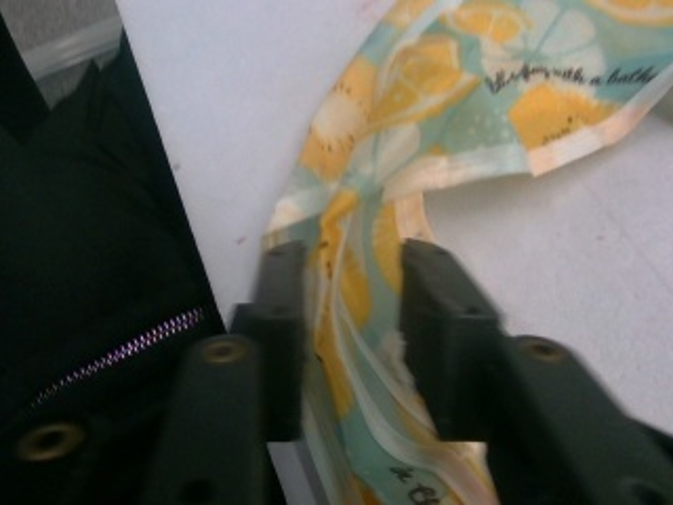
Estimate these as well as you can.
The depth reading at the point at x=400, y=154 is 0.104 m.
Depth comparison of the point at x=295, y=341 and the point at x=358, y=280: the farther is the point at x=358, y=280.
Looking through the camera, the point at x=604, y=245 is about 0.129 m away.
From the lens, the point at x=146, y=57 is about 0.168 m away.
